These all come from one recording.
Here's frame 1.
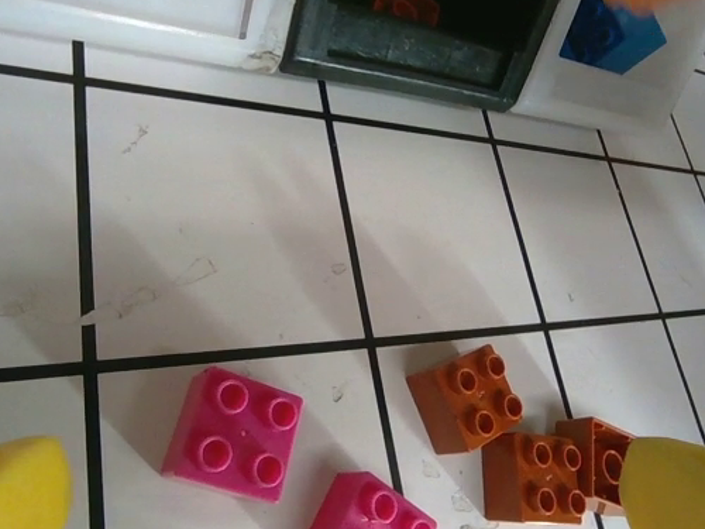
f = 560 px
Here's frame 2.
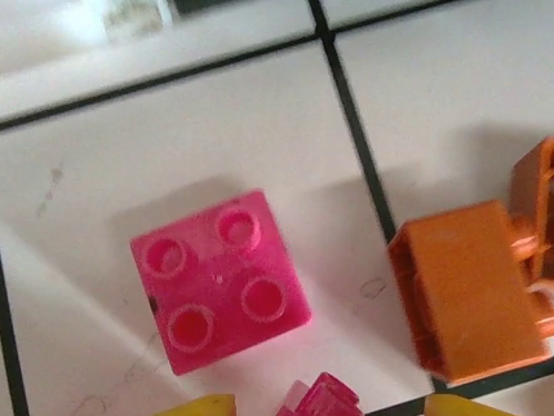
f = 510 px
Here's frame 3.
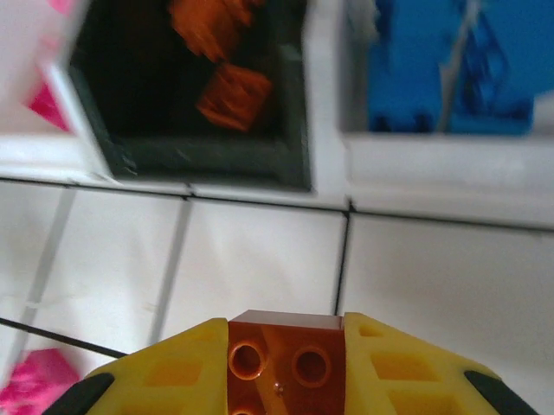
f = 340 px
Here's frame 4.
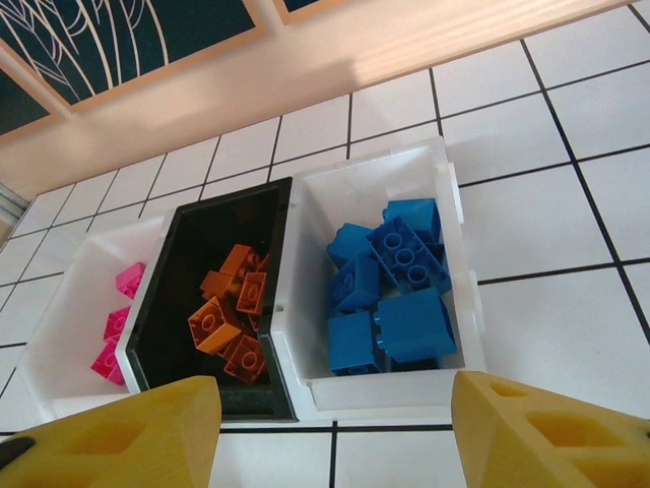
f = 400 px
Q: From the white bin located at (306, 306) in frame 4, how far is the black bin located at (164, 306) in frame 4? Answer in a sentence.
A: The black bin located at (164, 306) in frame 4 lies at a distance from the white bin located at (306, 306) in frame 4 of about 12.3 centimetres.
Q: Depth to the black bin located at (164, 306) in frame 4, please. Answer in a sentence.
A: The camera sees the black bin located at (164, 306) in frame 4 at a depth of 31.9 centimetres.
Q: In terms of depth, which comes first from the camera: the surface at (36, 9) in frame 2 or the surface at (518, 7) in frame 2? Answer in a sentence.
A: The nearer to the camera, of the surface at (36, 9) in frame 2 and the surface at (518, 7) in frame 2, is the surface at (36, 9) in frame 2.
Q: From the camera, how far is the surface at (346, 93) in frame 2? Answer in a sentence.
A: From the lens, the surface at (346, 93) in frame 2 is about 13.7 centimetres away.
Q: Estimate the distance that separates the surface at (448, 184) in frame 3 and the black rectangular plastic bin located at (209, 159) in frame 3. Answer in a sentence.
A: Between the surface at (448, 184) in frame 3 and the black rectangular plastic bin located at (209, 159) in frame 3, the distance is 11.0 centimetres.
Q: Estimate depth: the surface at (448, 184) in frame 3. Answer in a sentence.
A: As far as I can tell, the surface at (448, 184) in frame 3 is 13.8 centimetres from the camera.
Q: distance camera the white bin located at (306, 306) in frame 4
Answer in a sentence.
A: The range from the camera to the white bin located at (306, 306) in frame 4 is 27.6 centimetres.
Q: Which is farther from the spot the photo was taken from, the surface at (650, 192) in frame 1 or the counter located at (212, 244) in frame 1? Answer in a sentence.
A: Comparing the surface at (650, 192) in frame 1 with the counter located at (212, 244) in frame 1, the object at greater depth is the surface at (650, 192) in frame 1.
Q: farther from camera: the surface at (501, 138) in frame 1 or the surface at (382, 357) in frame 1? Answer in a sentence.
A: Between the surface at (501, 138) in frame 1 and the surface at (382, 357) in frame 1, the greater distance from the camera belongs to the surface at (501, 138) in frame 1.
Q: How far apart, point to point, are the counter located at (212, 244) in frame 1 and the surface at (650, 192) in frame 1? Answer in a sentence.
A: A straight line from the counter located at (212, 244) in frame 1 to the surface at (650, 192) in frame 1 would be 29.4 centimetres long.
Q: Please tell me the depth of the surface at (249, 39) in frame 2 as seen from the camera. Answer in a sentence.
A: The surface at (249, 39) in frame 2 lies at roughly 14.4 centimetres from the camera.
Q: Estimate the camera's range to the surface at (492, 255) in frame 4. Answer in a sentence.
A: From the lens, the surface at (492, 255) in frame 4 is about 30.6 centimetres away.
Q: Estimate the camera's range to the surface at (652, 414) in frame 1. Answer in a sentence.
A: The depth of the surface at (652, 414) in frame 1 is 28.7 centimetres.
